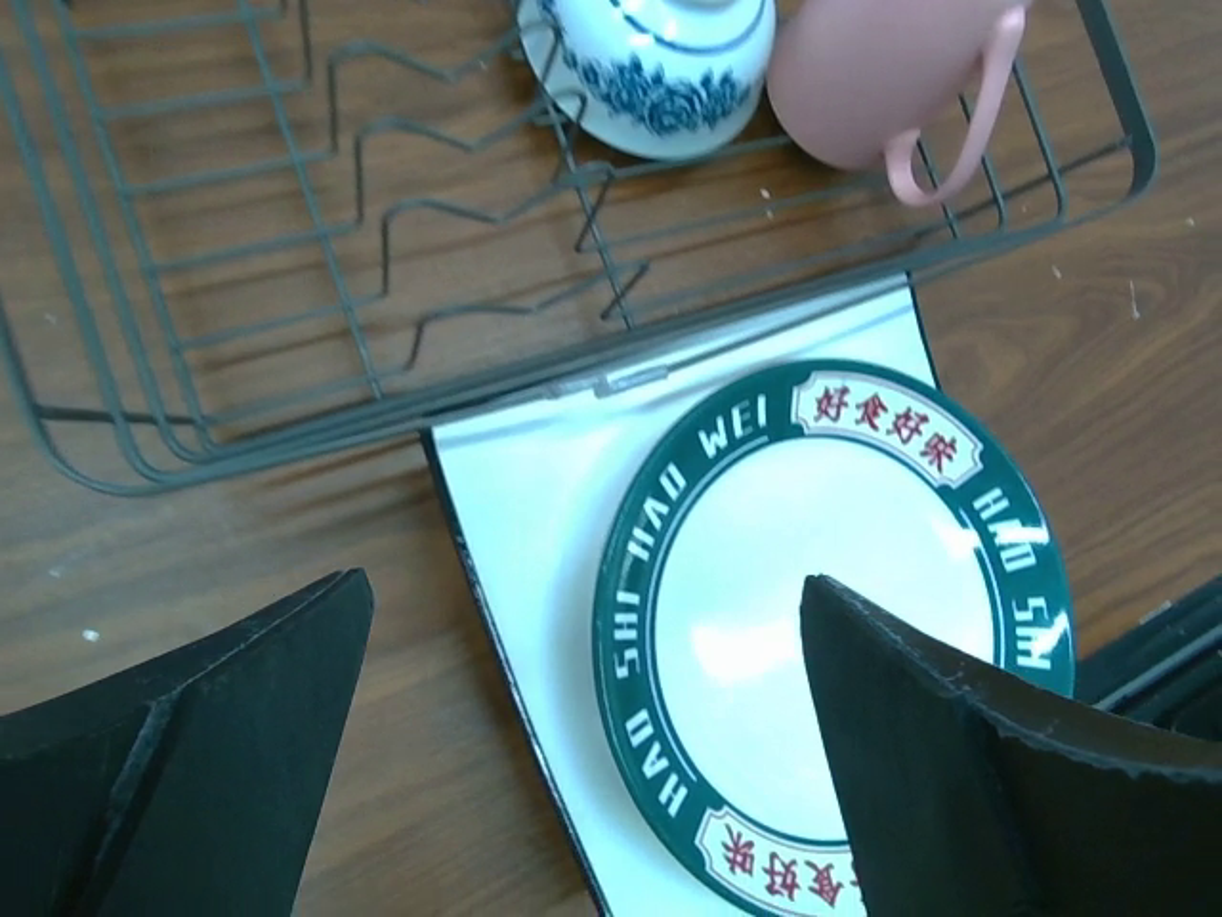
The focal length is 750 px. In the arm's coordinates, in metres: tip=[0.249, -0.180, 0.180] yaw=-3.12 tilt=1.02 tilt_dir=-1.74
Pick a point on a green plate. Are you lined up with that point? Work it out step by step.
Green plate: pixel (842, 469)
Going straight down, the gripper lands at: (505, 584)
Error right in the picture ≈ 0.134 m
Error up in the picture ≈ 0.045 m
Picture right, in the arm's axes = (cos(yaw), sin(yaw)) = (cos(-3.12), sin(-3.12)) = (-1.000, -0.022)
Picture up, in the arm's axes = (-sin(yaw), cos(yaw)) = (0.022, -1.000)
Move = error right × picture right + error up × picture up = 0.134 × (-1.000, -0.022) + 0.045 × (0.022, -1.000) = (-0.133, -0.048) m
New position = tip + move = (0.249, -0.180) + (-0.133, -0.048) = (0.116, -0.228) m
Distance to move = √((-0.133)² + (-0.048)²) = 0.141 m
Lined up (within 0.02 m)? 0.141 ≥ 0.02, so no
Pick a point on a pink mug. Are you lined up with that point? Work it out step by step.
Pink mug: pixel (863, 71)
Going straight down, the gripper lands at: (505, 584)
Error right in the picture ≈ 0.145 m
Error up in the picture ≈ 0.213 m
Picture right, in the arm's axes = (cos(yaw), sin(yaw)) = (cos(-3.12), sin(-3.12)) = (-1.000, -0.022)
Picture up, in the arm's axes = (-sin(yaw), cos(yaw)) = (0.022, -1.000)
Move = error right × picture right + error up × picture up = 0.145 × (-1.000, -0.022) + 0.213 × (0.022, -1.000) = (-0.140, -0.216) m
New position = tip + move = (0.249, -0.180) + (-0.140, -0.216) = (0.109, -0.396) m
Distance to move = √((-0.140)² + (-0.216)²) = 0.257 m
Lined up (within 0.02 m)? 0.257 ≥ 0.02, so no
